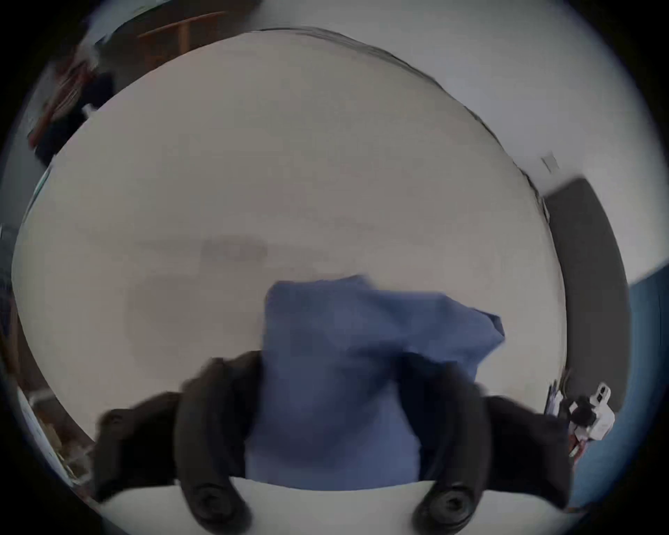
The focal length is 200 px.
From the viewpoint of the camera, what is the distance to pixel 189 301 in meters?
0.123

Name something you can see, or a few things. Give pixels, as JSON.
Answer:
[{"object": "shirt", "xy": [347, 361]}]

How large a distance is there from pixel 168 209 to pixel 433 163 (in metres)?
0.366

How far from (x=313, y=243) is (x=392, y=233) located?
0.089 meters

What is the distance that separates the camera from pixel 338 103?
230 mm

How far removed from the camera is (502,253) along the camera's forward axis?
313 millimetres

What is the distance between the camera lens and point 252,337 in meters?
0.135

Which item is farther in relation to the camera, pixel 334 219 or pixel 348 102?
pixel 348 102

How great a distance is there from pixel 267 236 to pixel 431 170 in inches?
10.62

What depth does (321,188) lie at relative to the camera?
0.184 meters

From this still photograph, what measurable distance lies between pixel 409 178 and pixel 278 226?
0.619 ft

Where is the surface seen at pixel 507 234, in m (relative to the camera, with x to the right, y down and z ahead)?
(0.411, -0.079, 0.348)

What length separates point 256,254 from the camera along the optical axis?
150 mm

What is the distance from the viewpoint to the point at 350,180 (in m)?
0.200

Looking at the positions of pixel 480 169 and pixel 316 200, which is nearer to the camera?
pixel 316 200

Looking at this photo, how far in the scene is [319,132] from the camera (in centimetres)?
20.2

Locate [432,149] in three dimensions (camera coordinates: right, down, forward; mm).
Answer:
(179, -217, 290)
